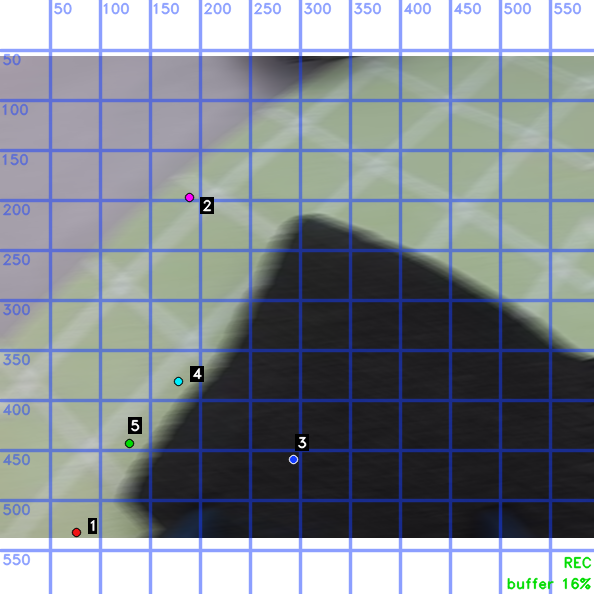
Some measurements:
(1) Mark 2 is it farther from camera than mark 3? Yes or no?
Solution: yes
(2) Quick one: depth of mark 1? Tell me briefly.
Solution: About 17.7 cm.
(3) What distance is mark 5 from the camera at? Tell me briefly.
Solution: The depth is 19.0 cm.
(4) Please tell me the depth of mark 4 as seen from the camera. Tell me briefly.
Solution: 19.9 cm, roughly.
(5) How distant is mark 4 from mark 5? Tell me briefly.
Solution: Around 2.5 cm.
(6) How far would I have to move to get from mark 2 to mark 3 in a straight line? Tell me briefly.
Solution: roughly 11.7 cm
